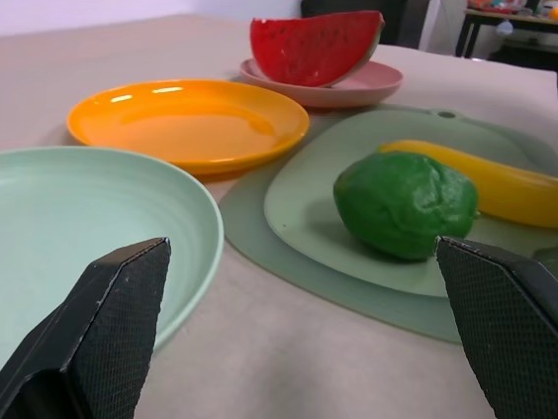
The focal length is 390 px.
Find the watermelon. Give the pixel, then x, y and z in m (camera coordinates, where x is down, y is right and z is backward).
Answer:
(316, 47), at (-0.179, 0.041, -0.433)

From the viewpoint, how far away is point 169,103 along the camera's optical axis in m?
0.379

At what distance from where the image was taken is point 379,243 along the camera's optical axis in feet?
0.618

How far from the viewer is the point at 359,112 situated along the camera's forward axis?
411 mm

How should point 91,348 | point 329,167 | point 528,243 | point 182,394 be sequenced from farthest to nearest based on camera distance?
point 329,167 > point 528,243 > point 182,394 > point 91,348

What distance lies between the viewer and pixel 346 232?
21.9 cm

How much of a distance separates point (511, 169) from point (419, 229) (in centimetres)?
10.2

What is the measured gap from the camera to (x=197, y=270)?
0.173 meters

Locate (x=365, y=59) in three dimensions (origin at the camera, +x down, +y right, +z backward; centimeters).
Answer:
(-15.8, 9.1, -41.5)

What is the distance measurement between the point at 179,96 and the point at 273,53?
5.07 inches

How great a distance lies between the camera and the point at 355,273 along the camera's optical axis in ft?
0.625

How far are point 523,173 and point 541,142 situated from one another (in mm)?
180

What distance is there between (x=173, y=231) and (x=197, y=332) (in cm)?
6.2

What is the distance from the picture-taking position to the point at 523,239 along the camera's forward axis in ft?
0.741

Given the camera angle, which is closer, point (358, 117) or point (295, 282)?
point (295, 282)

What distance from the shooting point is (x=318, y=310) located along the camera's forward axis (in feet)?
0.571

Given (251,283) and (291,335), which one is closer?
(291,335)

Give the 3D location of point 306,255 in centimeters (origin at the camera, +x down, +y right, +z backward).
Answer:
(2.4, 1.4, -20.1)

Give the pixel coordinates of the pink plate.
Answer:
(376,84)
